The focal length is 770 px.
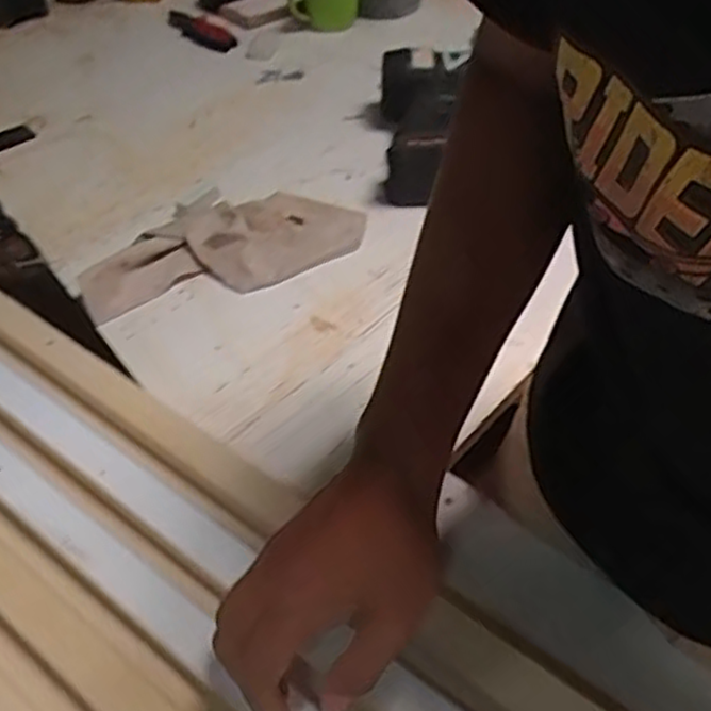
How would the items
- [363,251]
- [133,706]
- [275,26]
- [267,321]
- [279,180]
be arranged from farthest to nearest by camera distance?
[275,26] > [279,180] > [363,251] > [267,321] > [133,706]

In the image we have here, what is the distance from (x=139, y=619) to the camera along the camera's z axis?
1.552 feet

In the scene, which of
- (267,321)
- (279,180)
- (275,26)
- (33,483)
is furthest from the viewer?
(275,26)

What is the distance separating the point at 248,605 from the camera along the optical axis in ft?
1.26

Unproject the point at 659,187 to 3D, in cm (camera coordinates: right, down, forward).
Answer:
(9.6, -5.3, 24.7)

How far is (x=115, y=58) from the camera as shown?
47.49 inches

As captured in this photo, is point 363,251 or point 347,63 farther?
point 347,63

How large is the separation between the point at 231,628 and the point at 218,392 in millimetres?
315

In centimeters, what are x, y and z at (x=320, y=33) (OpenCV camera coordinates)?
(-5.7, -52.2, 125.1)

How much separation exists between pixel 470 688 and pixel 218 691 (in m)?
0.15

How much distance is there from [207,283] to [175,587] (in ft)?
1.25

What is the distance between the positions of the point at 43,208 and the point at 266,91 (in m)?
0.39

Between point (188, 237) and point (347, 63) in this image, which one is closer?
point (188, 237)

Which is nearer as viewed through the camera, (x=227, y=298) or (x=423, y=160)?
(x=227, y=298)

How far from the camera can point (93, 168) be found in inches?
37.99

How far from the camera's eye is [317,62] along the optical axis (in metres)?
1.18

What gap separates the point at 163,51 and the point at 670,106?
1.14 meters

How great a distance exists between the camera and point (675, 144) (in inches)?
9.15

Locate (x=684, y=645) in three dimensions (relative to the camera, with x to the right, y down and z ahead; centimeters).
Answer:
(22.1, 19.5, 51.7)

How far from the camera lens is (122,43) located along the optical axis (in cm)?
125.1

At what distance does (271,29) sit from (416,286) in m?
0.99

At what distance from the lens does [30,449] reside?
56.7 centimetres

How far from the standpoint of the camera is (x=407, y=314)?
1.417 feet
